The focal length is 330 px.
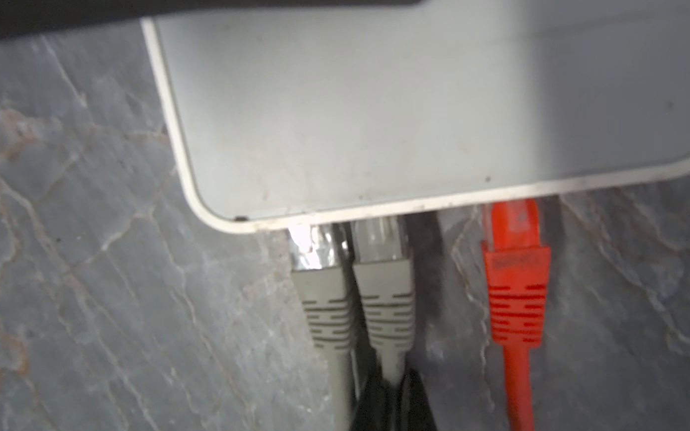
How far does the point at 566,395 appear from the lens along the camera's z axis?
0.287 ft

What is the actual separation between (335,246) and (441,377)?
0.166ft

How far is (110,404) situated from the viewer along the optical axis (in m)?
0.129

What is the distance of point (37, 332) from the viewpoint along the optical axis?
0.128 meters

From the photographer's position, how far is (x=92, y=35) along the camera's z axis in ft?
0.317

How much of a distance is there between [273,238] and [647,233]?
3.78 inches

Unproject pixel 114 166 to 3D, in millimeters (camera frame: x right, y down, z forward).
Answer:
(-65, -13, 105)

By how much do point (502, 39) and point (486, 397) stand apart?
0.288ft

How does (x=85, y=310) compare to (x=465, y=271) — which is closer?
(x=465, y=271)

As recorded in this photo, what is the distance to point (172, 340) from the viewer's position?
11.5cm

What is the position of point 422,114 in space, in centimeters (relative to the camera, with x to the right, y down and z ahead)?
(1.5, -1.8, 6.1)

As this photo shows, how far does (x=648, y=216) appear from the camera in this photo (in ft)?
0.236

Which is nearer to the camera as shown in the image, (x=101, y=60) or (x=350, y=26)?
(x=350, y=26)

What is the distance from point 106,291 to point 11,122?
0.053m

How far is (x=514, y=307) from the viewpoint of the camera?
0.071 meters

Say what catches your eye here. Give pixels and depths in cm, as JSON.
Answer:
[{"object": "orange-red plug", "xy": [516, 284], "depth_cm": 6.9}, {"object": "white rectangular switch box", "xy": [448, 109], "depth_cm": 6.0}]

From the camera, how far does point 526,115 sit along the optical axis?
5.7cm

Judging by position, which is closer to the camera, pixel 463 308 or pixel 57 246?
pixel 463 308
